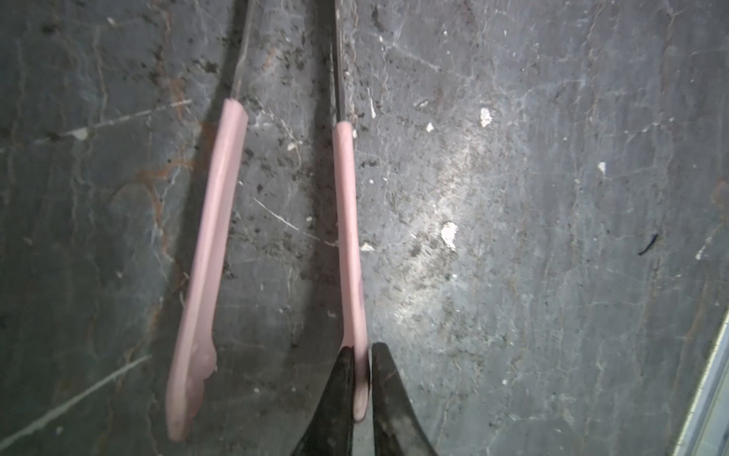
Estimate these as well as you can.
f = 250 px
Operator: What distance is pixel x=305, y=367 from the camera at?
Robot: 4 inches
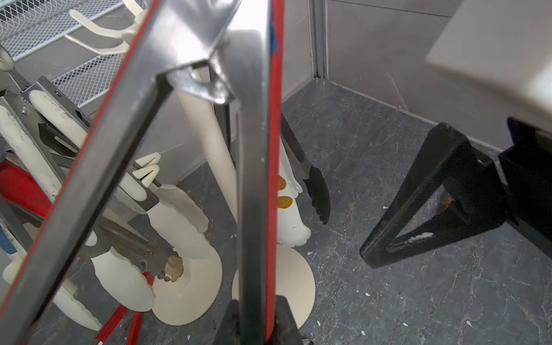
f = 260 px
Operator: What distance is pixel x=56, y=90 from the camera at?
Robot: 8 inches
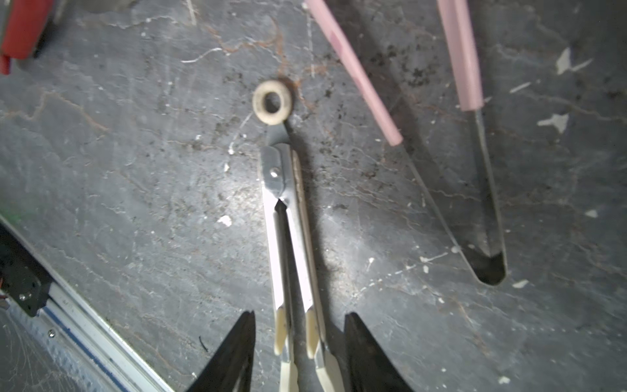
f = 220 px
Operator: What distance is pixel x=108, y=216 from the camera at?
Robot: 8 inches
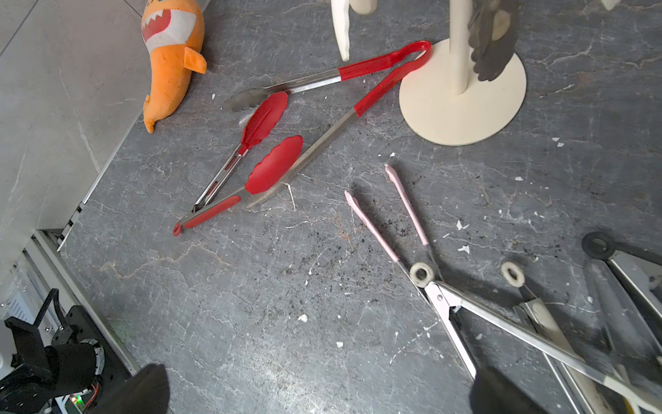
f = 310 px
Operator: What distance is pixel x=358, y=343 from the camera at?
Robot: 14 inches
